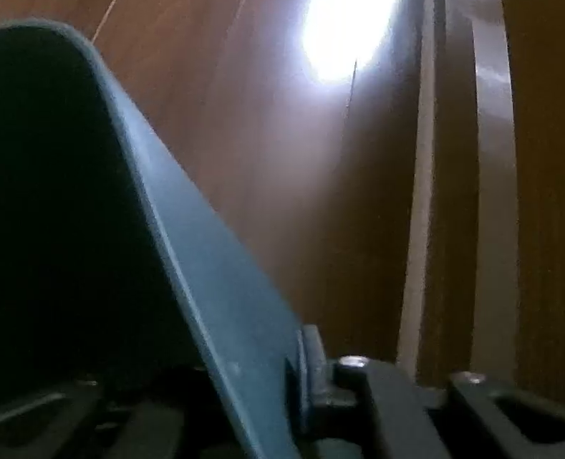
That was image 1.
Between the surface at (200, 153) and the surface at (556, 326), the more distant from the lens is the surface at (200, 153).
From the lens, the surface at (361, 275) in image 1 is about four hundred eighty millimetres away.
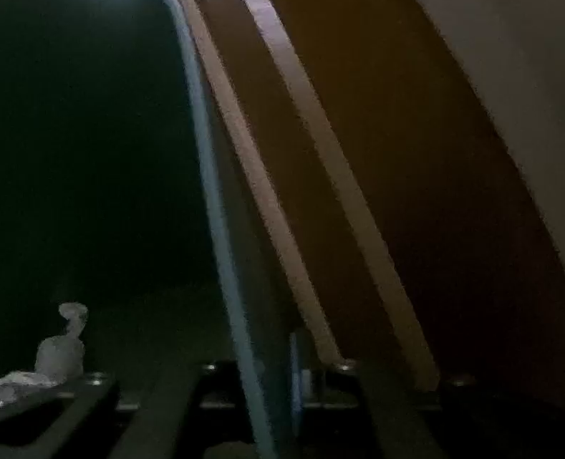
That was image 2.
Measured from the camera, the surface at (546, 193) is one hundred ninety-one millimetres away.
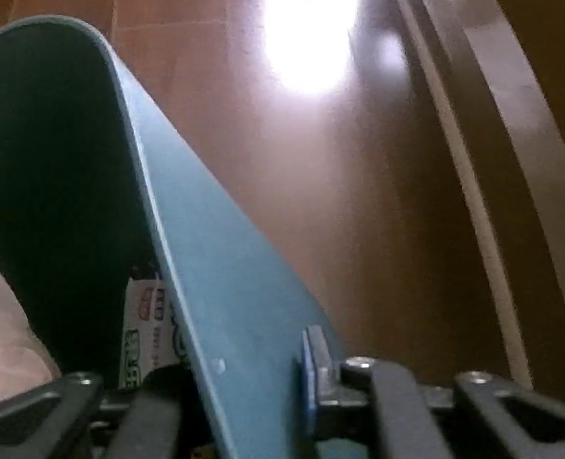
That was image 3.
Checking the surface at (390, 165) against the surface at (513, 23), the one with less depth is the surface at (513, 23).
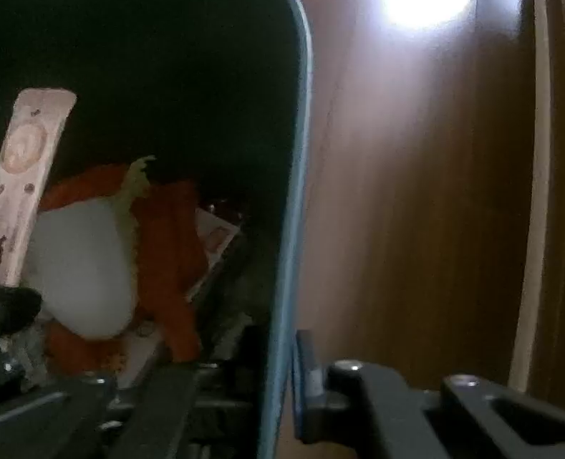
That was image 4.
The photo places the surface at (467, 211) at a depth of four hundred forty-four millimetres.
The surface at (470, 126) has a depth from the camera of four hundred sixty-four millimetres.
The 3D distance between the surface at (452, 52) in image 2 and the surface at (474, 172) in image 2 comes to fifty-four millimetres.
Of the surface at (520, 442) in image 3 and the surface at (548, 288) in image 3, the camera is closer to the surface at (520, 442) in image 3.
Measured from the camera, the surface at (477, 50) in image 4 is four hundred eighty-seven millimetres away.
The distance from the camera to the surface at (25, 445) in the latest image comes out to sixty-four millimetres.
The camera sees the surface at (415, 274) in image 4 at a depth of four hundred twenty-four millimetres.
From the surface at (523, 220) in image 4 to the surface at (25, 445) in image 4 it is four hundred sixty-one millimetres.
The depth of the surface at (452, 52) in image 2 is two hundred sixteen millimetres.
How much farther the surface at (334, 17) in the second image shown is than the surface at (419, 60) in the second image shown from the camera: fifty-seven millimetres.
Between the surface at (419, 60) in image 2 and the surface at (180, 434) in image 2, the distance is two hundred thirteen millimetres.
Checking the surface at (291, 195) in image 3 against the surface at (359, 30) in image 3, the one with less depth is the surface at (291, 195) in image 3.
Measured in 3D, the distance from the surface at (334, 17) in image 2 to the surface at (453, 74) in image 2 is one hundred five millimetres.
